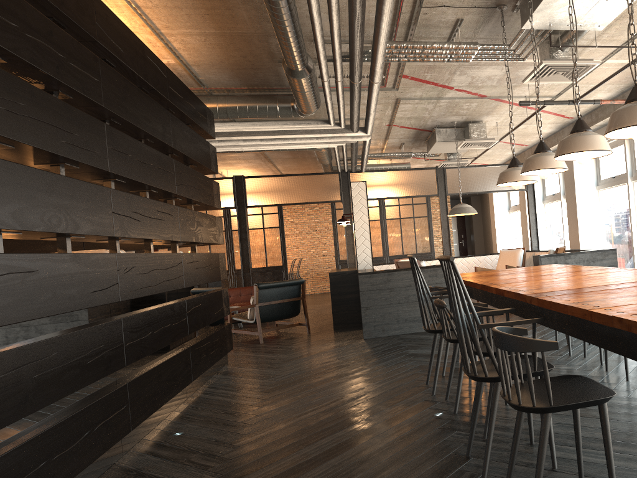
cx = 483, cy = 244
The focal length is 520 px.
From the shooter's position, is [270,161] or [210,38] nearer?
[210,38]

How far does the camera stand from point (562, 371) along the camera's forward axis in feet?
13.4

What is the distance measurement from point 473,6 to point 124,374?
12.3 ft

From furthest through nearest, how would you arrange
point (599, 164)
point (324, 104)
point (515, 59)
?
point (599, 164), point (324, 104), point (515, 59)

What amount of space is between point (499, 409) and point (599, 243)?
6706 mm

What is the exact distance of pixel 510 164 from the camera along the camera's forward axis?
4.46 meters

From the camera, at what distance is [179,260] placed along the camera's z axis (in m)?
4.17

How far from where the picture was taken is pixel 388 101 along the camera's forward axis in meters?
7.09

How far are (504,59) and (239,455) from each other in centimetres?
416

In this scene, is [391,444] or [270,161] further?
[270,161]

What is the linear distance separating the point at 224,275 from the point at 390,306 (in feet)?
6.32

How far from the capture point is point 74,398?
260 centimetres

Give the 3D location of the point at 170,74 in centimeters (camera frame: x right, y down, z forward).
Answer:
(-262, -142, 433)

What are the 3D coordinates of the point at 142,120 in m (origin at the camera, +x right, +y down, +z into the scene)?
(-2.40, -0.87, 3.65)

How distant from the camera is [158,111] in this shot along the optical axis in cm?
399

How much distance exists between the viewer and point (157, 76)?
13.2ft

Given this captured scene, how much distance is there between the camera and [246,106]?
19.5ft

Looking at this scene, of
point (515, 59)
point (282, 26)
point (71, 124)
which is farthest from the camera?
point (515, 59)

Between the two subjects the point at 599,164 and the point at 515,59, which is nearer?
the point at 515,59

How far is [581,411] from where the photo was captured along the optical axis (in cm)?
315

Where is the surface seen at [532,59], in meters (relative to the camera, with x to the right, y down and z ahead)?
(0.56, -2.10, 5.89)

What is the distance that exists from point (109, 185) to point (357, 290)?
4359 millimetres

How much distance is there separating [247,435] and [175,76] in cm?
315
